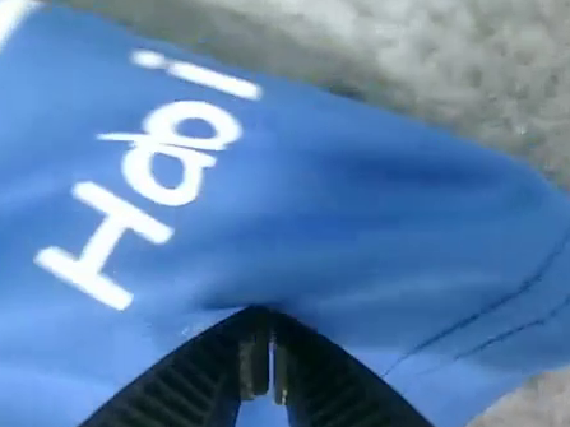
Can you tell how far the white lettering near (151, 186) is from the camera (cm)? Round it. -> 11
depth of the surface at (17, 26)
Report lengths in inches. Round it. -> 4
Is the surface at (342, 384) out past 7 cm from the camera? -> Yes.
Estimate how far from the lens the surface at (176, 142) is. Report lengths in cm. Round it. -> 10
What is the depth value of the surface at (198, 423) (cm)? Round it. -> 9
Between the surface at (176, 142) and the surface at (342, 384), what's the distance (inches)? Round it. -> 2
